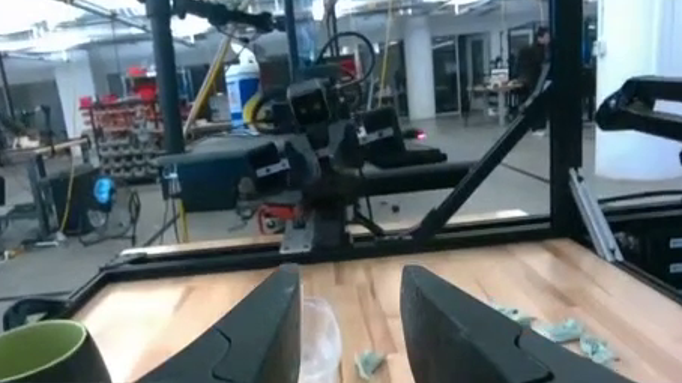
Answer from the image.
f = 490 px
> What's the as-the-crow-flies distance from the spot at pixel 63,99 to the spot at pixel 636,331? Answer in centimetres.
435 cm
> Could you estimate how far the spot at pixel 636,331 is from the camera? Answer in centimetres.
43 cm
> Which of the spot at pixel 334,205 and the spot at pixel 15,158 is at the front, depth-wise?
the spot at pixel 334,205
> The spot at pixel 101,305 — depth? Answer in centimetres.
58 cm
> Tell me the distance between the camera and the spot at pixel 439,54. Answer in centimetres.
387 cm
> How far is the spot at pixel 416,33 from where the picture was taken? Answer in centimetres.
382 cm
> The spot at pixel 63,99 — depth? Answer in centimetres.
386 cm
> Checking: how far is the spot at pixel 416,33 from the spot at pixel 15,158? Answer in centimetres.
311 cm
